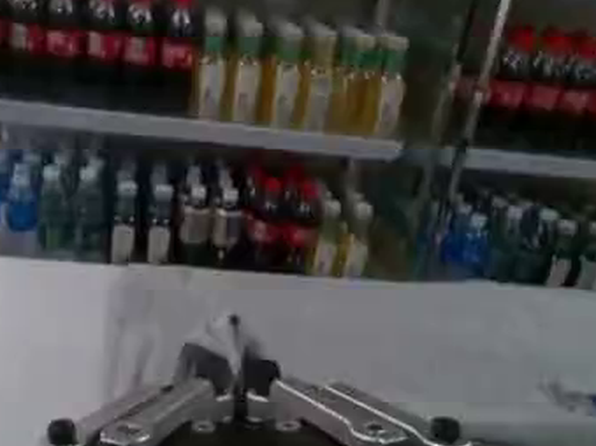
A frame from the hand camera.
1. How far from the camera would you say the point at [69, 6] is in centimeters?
About 100.4 cm from the camera.
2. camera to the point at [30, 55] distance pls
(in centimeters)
The camera is 101.3 cm from the point at [30, 55].
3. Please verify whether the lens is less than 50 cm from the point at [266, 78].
nope
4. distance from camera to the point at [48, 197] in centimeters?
I'd estimate 110.0 cm.
